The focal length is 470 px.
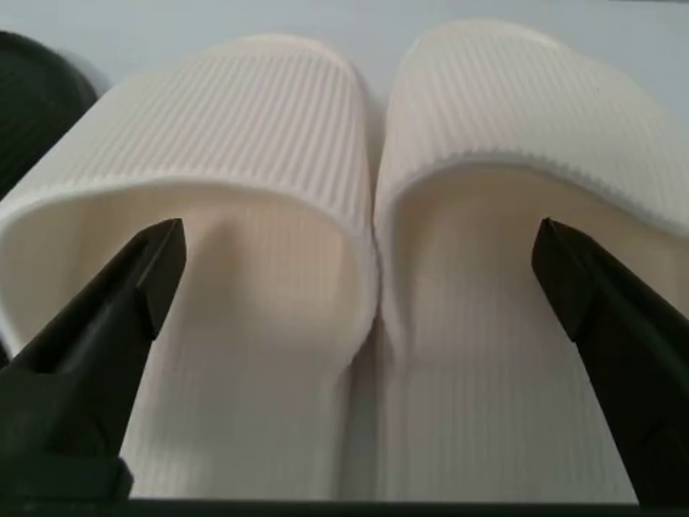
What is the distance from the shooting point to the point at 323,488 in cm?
13.3

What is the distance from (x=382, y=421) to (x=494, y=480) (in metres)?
0.034

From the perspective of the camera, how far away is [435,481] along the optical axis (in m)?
0.131

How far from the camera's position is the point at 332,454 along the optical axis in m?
0.138

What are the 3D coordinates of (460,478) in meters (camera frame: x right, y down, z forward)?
(0.032, 0.061, 0.130)

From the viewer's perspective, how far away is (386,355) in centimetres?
14.5

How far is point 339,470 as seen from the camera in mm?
138

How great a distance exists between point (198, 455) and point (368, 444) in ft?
0.163

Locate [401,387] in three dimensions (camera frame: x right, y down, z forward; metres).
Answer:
(0.017, 0.039, 0.142)

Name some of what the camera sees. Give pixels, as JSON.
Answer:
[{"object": "cream slippers", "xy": [290, 122]}]

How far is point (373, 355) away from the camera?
15.4cm

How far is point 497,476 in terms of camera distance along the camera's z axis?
0.128m

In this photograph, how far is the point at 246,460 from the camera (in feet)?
0.445
